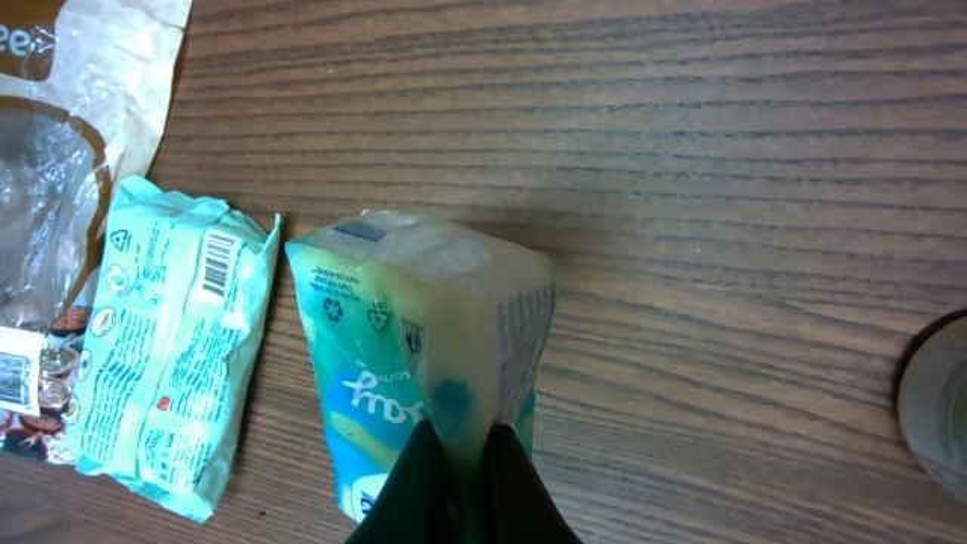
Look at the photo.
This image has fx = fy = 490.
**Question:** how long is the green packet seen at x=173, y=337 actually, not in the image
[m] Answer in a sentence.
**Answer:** The object referred to as the green packet seen at x=173, y=337 is roughly 0.124 meters long.

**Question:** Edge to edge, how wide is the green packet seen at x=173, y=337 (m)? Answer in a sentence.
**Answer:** A grasp on the green packet seen at x=173, y=337 requires a jaw opening of about 0.073 meters.

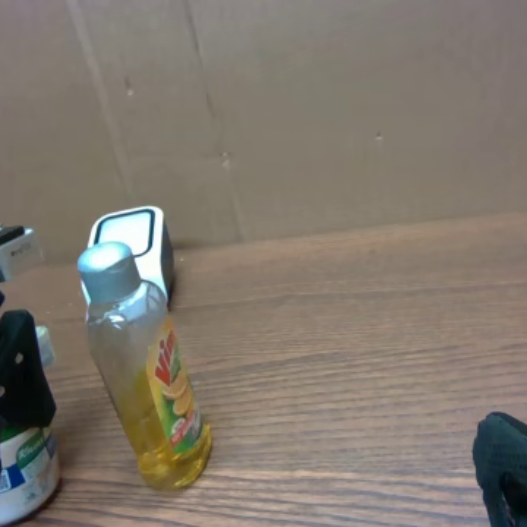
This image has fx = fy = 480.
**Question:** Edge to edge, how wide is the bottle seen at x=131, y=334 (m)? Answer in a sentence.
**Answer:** A grasp on the bottle seen at x=131, y=334 requires a jaw opening of about 0.047 meters.

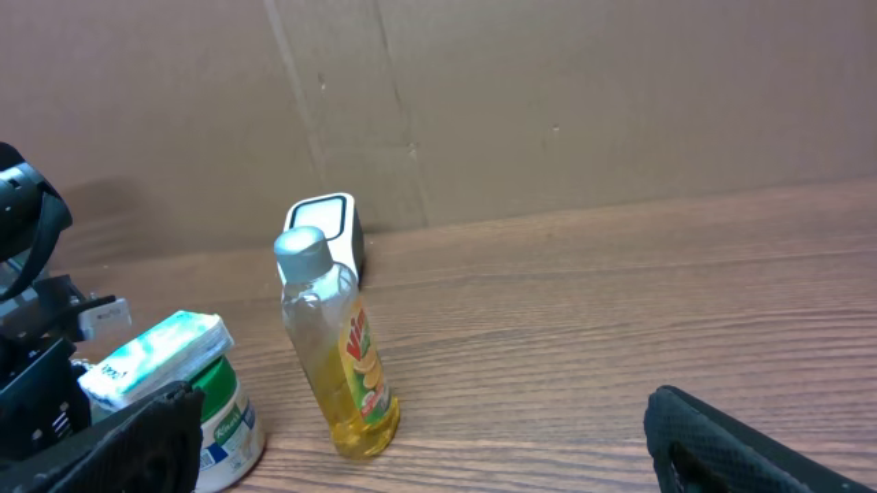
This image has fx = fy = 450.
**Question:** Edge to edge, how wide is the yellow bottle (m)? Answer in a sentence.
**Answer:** A grasp on the yellow bottle requires a jaw opening of about 0.047 meters.

